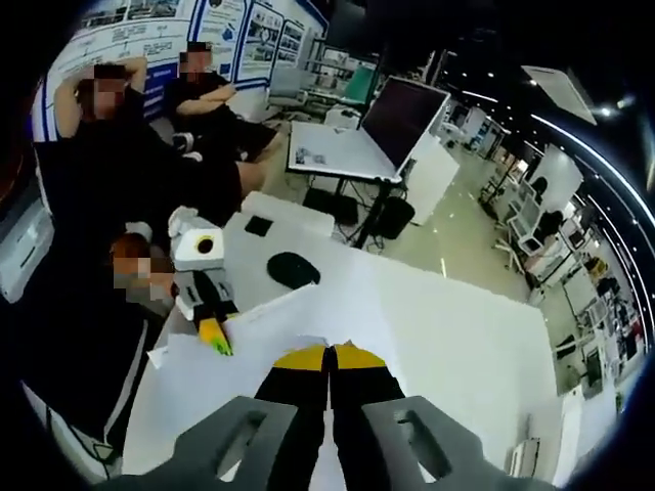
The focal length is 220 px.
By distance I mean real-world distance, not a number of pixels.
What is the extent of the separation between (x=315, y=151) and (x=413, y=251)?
160.2 centimetres

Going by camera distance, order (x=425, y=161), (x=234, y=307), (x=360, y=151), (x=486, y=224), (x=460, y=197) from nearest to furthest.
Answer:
(x=234, y=307) < (x=360, y=151) < (x=425, y=161) < (x=486, y=224) < (x=460, y=197)

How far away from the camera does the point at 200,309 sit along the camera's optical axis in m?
0.21

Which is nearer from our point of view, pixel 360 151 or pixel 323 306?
pixel 323 306

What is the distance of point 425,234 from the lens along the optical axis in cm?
206.5

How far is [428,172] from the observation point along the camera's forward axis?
1.63 metres

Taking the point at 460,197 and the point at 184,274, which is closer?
the point at 184,274

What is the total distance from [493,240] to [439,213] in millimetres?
1091

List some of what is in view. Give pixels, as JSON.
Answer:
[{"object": "papers", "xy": [297, 322]}]

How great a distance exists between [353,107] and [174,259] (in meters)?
1.29

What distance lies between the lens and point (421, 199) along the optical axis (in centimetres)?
184.1

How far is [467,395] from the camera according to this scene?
0.30 m

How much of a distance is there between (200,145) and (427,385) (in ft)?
4.59

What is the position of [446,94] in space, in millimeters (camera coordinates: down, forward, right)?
(-324, 315, 249)

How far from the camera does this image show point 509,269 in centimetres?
215.8

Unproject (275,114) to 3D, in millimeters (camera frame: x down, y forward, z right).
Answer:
(-2275, 3057, -888)

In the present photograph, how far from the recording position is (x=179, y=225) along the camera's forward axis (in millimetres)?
232

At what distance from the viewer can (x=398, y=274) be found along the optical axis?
0.48m
